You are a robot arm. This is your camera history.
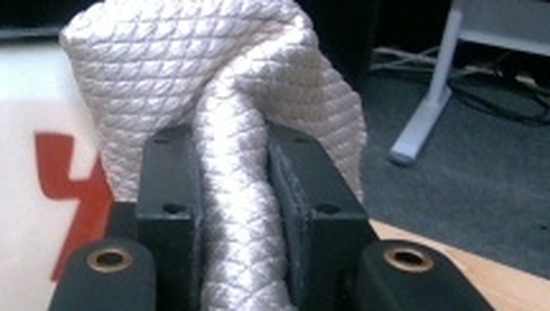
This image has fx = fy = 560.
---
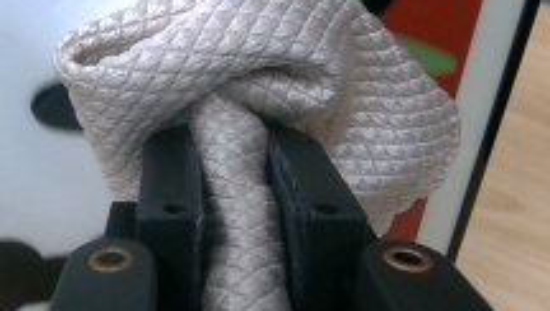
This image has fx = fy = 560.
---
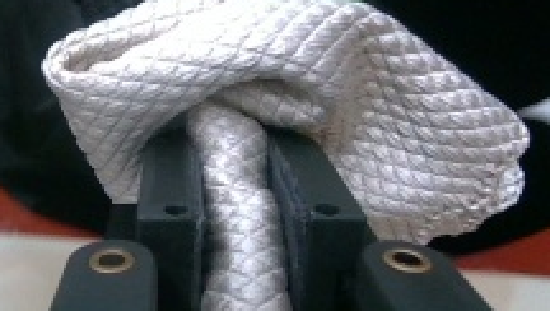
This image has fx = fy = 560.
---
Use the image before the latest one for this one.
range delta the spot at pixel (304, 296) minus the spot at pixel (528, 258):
-0.15 metres
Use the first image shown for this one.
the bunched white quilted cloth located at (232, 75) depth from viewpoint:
0.10 metres
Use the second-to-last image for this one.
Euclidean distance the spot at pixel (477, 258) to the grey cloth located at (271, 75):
0.16 metres
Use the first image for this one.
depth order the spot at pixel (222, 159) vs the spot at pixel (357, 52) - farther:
the spot at pixel (357, 52)
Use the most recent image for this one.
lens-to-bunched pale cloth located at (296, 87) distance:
0.09 metres
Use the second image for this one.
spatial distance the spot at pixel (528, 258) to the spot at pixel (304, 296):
0.18 metres
